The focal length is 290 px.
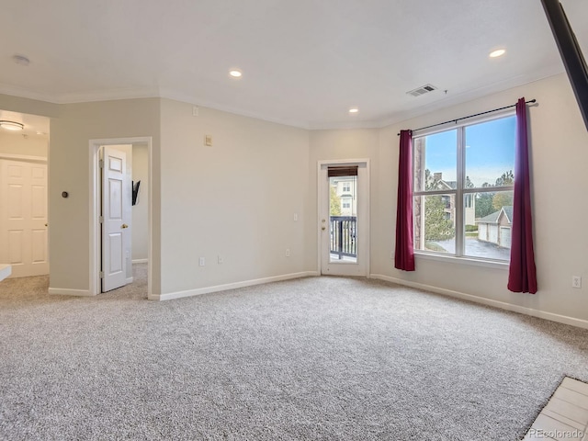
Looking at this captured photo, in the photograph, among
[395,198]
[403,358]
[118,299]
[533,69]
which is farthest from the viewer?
[395,198]

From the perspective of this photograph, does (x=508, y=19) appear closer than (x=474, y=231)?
Yes

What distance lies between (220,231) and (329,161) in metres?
2.25

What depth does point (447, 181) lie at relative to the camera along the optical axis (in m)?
4.06

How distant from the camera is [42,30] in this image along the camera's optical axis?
7.99ft

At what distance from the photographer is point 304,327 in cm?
281

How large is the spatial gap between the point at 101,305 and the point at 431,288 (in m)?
4.38

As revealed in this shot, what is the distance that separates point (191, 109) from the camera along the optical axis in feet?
12.7

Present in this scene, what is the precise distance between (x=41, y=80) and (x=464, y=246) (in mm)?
5637

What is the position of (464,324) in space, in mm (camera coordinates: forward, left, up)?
(2898, -1727, -1057)

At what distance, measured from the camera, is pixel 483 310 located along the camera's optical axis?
3.31 m

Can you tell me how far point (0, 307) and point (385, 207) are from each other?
5.32 meters

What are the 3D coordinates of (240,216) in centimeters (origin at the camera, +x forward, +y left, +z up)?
(434, 82, 6)

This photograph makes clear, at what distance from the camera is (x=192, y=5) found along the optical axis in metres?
2.14

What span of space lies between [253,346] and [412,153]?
11.9ft

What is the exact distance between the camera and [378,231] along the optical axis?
16.0 feet

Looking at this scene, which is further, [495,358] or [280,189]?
[280,189]

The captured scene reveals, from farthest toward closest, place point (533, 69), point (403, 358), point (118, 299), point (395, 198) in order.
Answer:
point (395, 198) → point (118, 299) → point (533, 69) → point (403, 358)

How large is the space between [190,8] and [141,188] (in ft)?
16.6

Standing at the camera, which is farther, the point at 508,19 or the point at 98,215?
the point at 98,215

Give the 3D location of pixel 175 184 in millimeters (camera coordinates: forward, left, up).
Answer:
(3773, 1558, 479)

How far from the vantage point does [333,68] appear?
308 cm

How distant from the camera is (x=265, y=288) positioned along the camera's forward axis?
427 cm
